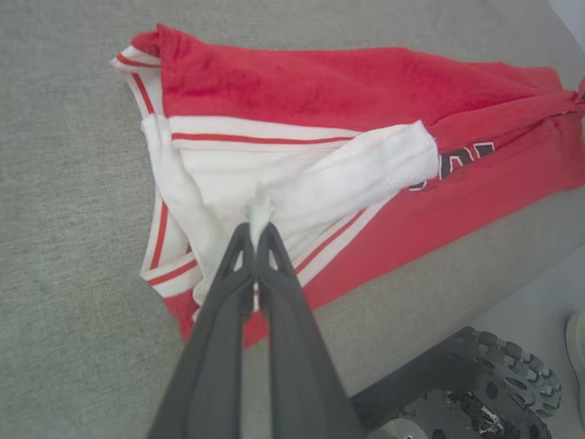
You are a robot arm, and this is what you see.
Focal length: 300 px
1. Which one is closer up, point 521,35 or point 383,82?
point 383,82
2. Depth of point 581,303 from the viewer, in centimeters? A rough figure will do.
86
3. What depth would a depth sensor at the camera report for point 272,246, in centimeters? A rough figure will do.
9
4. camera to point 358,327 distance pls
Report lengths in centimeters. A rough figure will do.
21
